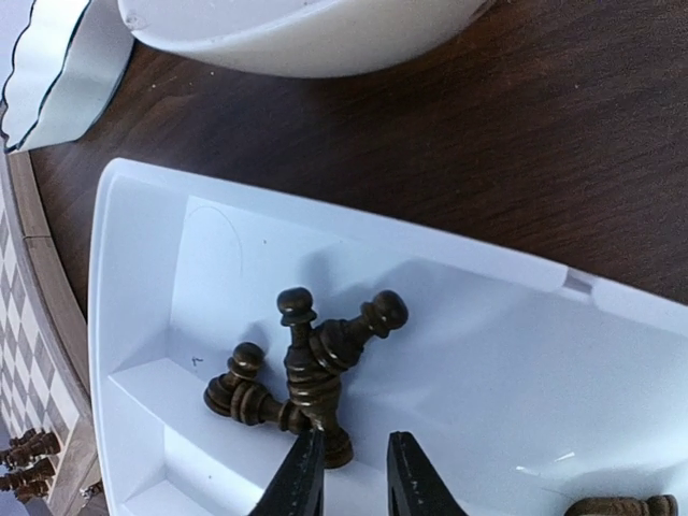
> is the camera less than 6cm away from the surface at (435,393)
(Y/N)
N.
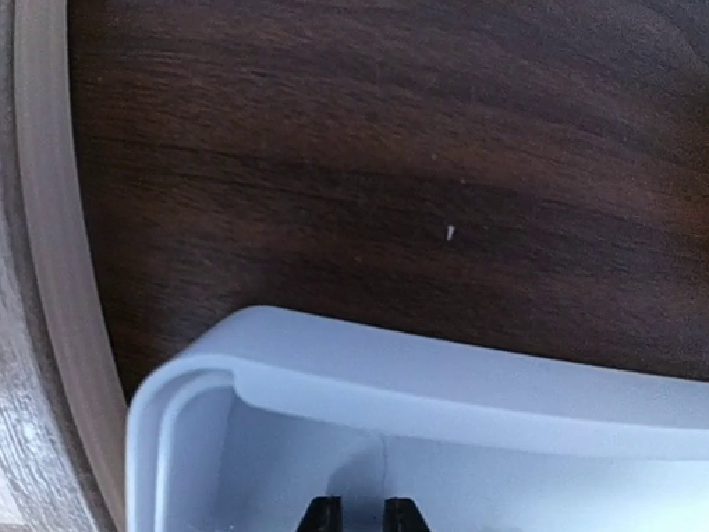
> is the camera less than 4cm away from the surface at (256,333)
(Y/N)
N.
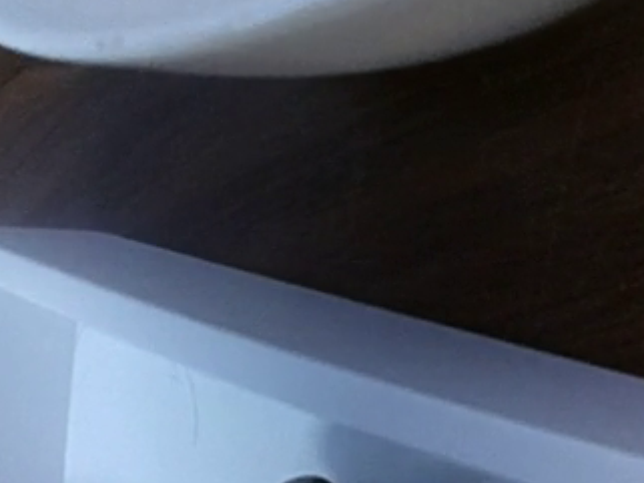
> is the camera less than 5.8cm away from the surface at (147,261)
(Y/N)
N.
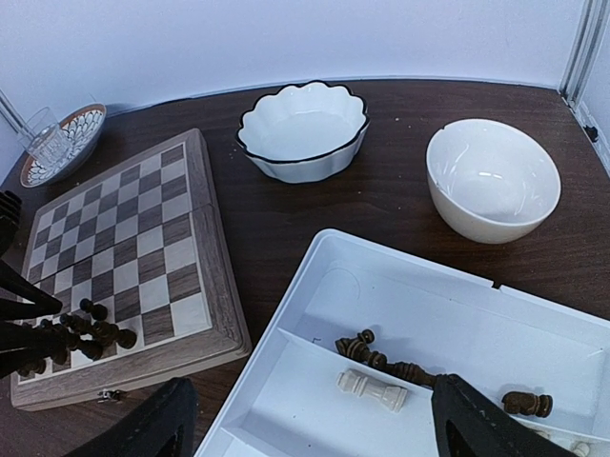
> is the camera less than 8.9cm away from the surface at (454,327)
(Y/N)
N.
